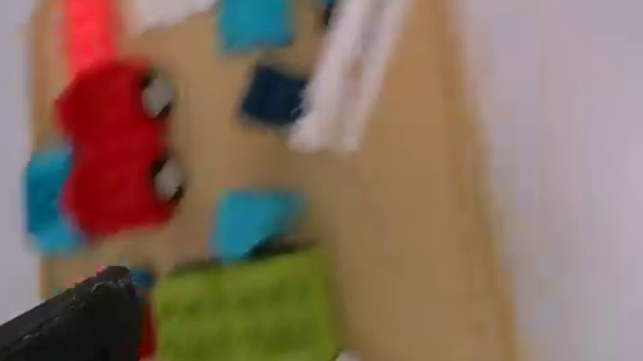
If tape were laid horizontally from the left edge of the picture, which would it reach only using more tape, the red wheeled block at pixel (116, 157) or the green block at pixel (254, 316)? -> the green block
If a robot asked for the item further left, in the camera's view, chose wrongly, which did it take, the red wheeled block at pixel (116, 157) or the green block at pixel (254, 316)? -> the green block
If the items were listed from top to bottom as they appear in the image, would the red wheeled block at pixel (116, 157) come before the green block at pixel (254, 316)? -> yes
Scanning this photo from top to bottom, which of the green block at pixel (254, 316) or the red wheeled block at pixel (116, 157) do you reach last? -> the green block
